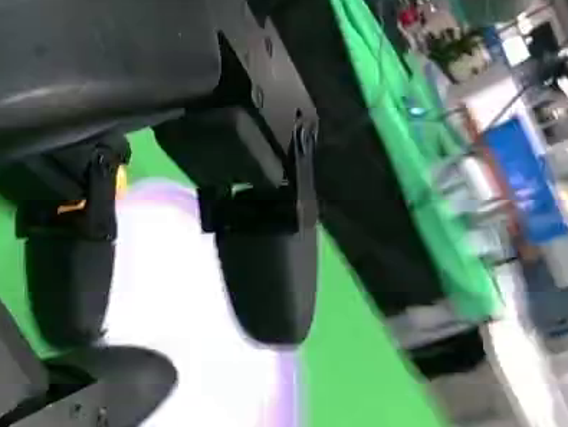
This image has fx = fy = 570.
Measured from the camera, is the point at <545, 227> farther than the point at <337, 424>? Return JSON.
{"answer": true}

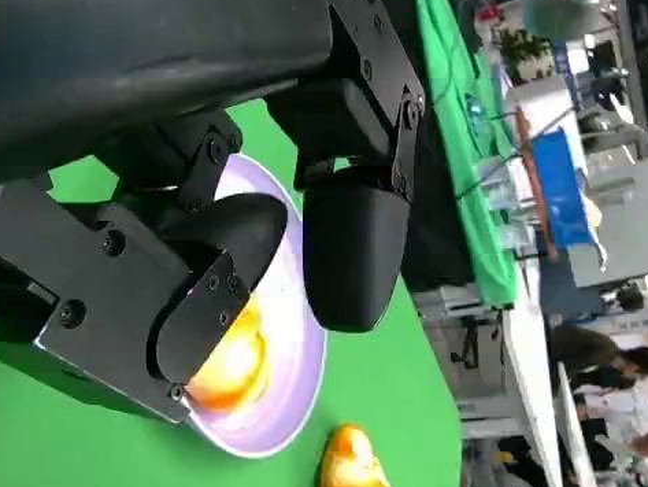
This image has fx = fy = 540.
Measured from the camera, is the point at <430, 143> farther than the point at <641, 93>? Return JSON.
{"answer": false}

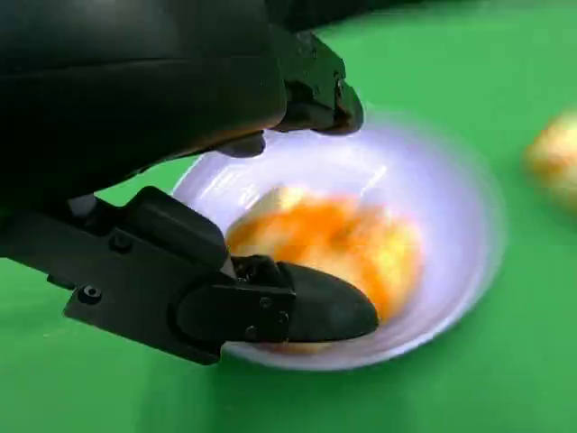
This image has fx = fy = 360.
Measured from the camera, is the point at <423, 44> farther than the point at <486, 87>? Return JSON.
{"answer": true}

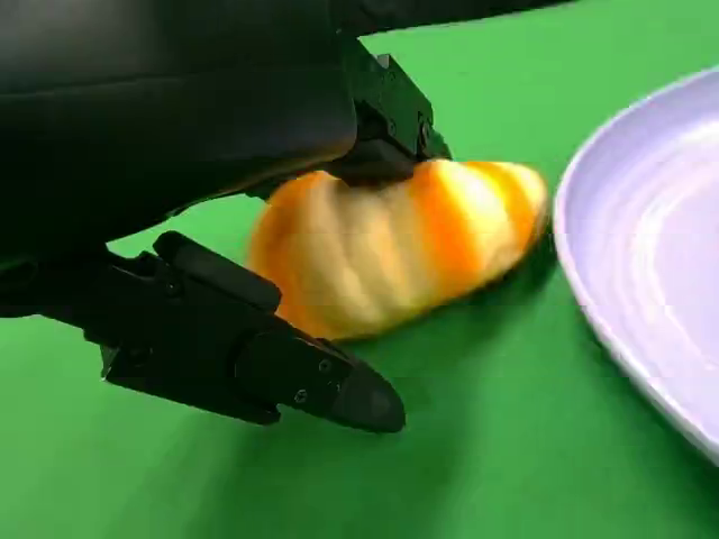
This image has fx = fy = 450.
Measured from the camera, is the point at <677, 252> farther than the point at <128, 436>? Return JSON.
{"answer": false}

